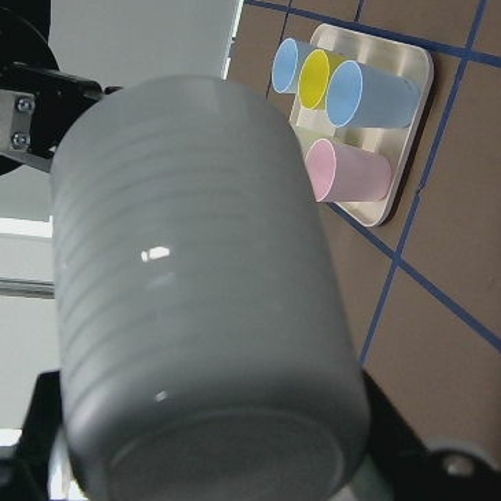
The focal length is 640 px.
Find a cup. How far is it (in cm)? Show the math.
Pixel: (347, 172)
Endpoints: (348, 146), (348, 201)
Size in pixels = 201 - 146 = 55 px
Actual size ≈ 6.4 cm
Depth = focal length · actual size / size in pixels = 640 · 6.4 / 55 = 74.5 cm
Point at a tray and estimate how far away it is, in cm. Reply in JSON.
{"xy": [405, 61], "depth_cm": 75.6}
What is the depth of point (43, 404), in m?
0.137
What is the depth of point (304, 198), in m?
0.137
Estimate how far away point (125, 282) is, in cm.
12.1
